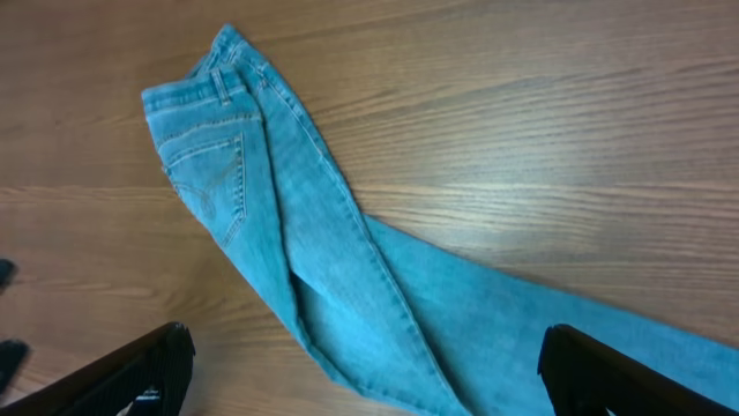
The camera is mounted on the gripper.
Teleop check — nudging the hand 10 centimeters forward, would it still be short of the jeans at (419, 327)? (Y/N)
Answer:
Y
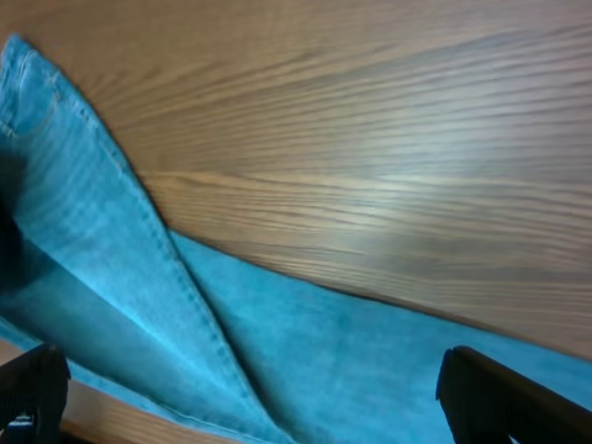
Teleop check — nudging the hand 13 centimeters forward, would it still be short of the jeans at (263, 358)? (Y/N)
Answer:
Y
